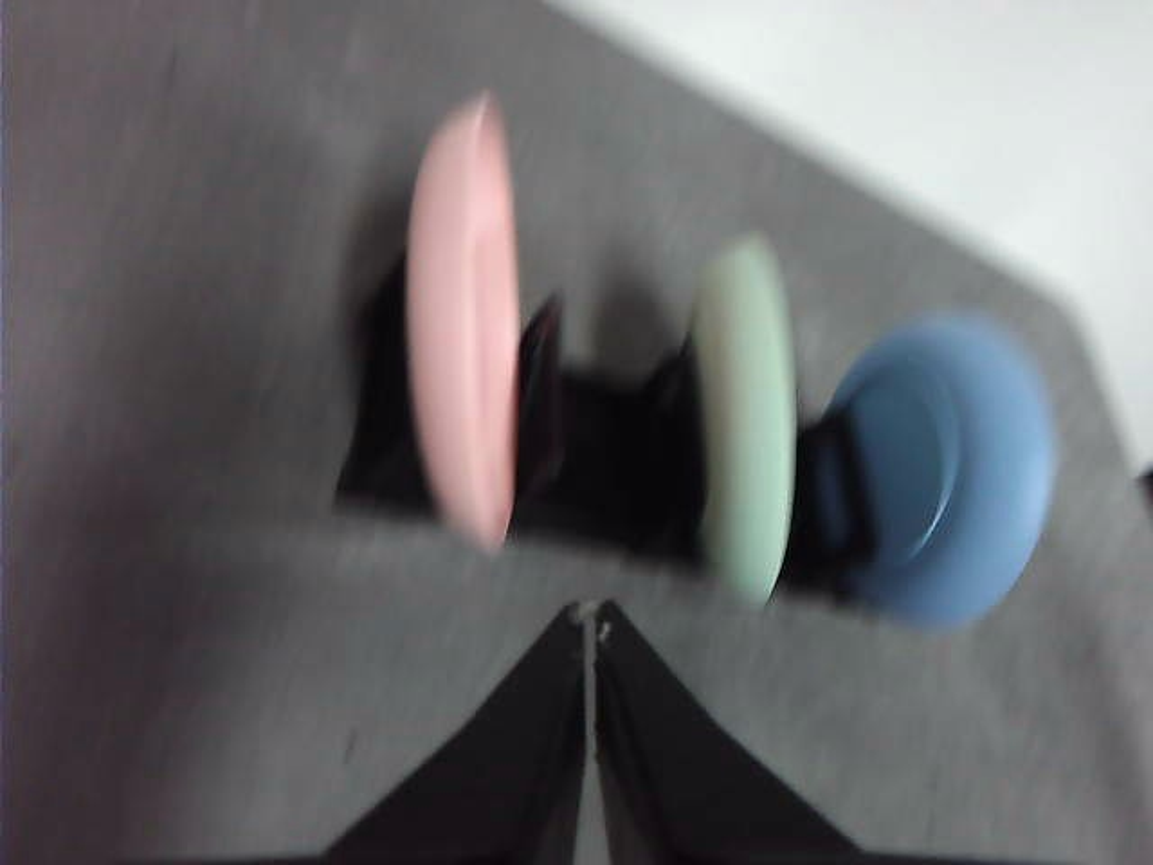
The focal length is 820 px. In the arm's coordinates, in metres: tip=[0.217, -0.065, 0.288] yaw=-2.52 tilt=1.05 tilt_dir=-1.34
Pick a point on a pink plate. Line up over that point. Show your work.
Pink plate: pixel (462, 235)
Spot straight below the gripper: (204, 838)
Gap right in the image ≈ 0.007 m
Gap up in the image ≈ 0.171 m
Image right, in the arm's axes = (cos(yaw), sin(yaw)) = (cos(-2.52), sin(-2.52)) = (-0.813, -0.582)
Image up, in the arm's axes = (-sin(yaw), cos(yaw)) = (0.582, -0.813)
Move = gap right × image right + gap up × image up = 0.007 × (-0.813, -0.582) + 0.171 × (0.582, -0.813) = (0.094, -0.143) m
Goal = tip + move = (0.217, -0.065) + (0.094, -0.143) = (0.311, -0.208) m
Distance to move = √(0.094² + (-0.143)²) = 0.171 m
Lined up already (within 0.02 m)? 0.171 ≥ 0.02, so no
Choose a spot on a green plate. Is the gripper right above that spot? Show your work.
Green plate: pixel (743, 346)
Spot straight below the gripper: (204, 838)
Gap right in the image ≈ 0.150 m
Gap up in the image ≈ 0.193 m
Image right, in the arm's axes = (cos(yaw), sin(yaw)) = (cos(-2.52), sin(-2.52)) = (-0.813, -0.582)
Image up, in the arm's axes = (-sin(yaw), cos(yaw)) = (0.582, -0.813)
Move = gap right × image right + gap up × image up = 0.150 × (-0.813, -0.582) + 0.193 × (0.582, -0.813) = (-0.010, -0.244) m
Goal = tip + move = (0.217, -0.065) + (-0.010, -0.244) = (0.207, -0.309) m
Distance to move = √((-0.010)² + (-0.244)²) = 0.244 m
Lined up (within 0.02 m)? 0.244 ≥ 0.02, so no
